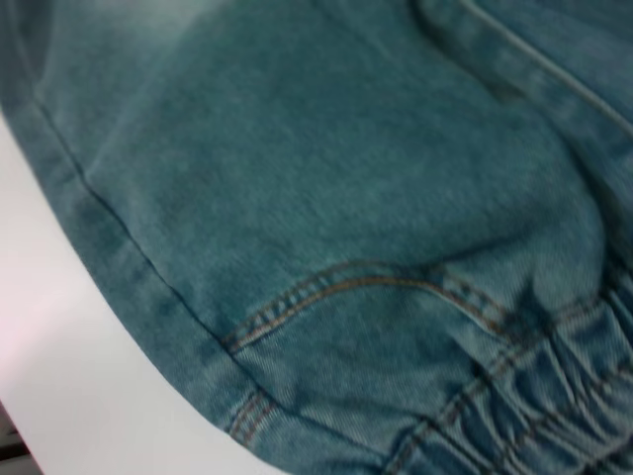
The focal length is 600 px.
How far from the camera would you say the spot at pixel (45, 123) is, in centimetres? 31
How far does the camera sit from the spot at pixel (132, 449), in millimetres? 265
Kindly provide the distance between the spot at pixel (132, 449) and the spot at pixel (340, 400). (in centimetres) 10
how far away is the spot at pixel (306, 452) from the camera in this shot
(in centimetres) 23
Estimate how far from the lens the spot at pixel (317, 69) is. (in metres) 0.25
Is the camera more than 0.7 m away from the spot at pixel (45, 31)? No.
